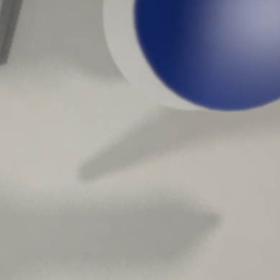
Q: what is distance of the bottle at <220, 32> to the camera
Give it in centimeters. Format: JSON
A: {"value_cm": 5.7}
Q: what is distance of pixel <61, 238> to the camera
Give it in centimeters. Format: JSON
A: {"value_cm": 17.1}
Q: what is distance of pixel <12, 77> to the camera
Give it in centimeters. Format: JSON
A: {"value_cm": 14.9}
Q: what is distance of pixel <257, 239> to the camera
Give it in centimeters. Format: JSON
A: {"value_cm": 17.4}
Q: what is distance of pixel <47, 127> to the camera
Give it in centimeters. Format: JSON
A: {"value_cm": 15.6}
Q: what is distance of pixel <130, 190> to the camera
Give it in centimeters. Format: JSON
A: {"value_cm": 16.5}
